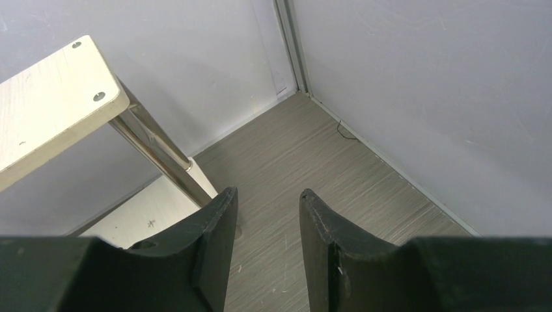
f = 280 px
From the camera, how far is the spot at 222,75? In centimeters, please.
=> approx. 62.2 centimeters
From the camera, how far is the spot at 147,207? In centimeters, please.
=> approx. 54.1 centimeters
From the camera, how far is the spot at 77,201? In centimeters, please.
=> approx. 63.3 centimeters
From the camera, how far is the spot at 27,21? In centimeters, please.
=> approx. 41.2 centimeters
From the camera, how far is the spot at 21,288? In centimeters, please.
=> approx. 3.0 centimeters
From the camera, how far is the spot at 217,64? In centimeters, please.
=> approx. 59.9 centimeters
